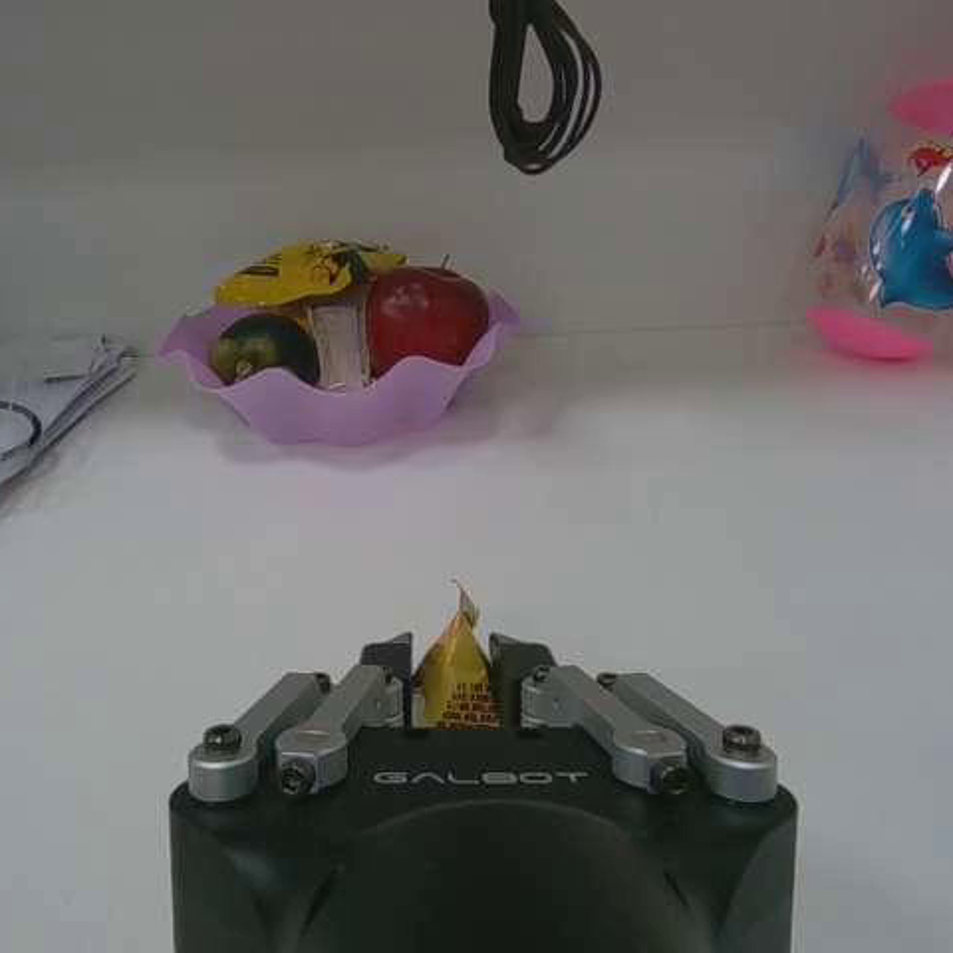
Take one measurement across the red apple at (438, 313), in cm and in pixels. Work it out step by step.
Physical span: about 7.4 cm
Opposite edges: (368, 324), (487, 307)
Apparent span = sqrt((487 - 368)^2 + (324 - 307)^2) = 120 px
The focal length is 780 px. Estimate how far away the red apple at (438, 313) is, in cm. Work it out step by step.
Distance from the camera = focal length * physical span / apparent span = 780 * 7.4 / 120 = 48.1 cm
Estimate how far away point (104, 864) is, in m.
0.232
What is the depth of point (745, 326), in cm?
60.0
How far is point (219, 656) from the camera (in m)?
0.307
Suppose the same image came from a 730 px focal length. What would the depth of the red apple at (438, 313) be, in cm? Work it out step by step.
Distance from the camera = focal length * physical span / apparent span = 730 * 7.4 / 120 = 45.0 cm
